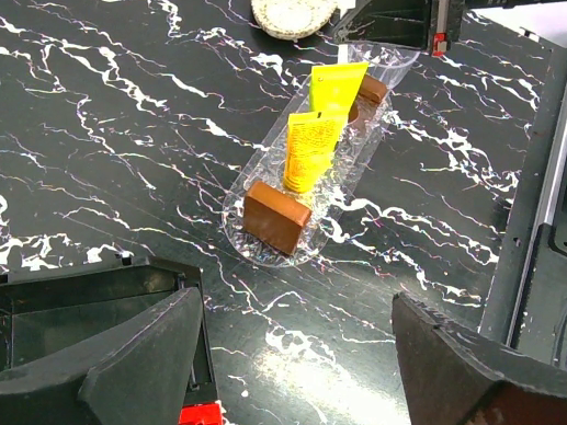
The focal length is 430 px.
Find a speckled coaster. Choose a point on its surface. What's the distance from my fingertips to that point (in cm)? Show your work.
Where the fingertips would meet: at (294, 301), depth ≈ 14.9 cm
Speckled coaster: at (292, 9), depth ≈ 56.9 cm
Forward = object depth - fingertip depth = 56.9 - 14.9 = 42.0 cm
Right of the fingertips ≈ -0.8 cm
Down from the fingertips ≈ -33.7 cm
Straight-line distance = √(forward² + right² + down²) = √(42.0² + (-0.8)² + (-33.7)²) = 53.9 cm
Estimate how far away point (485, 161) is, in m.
0.537
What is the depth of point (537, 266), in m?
0.491
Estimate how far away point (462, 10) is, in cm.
30.6
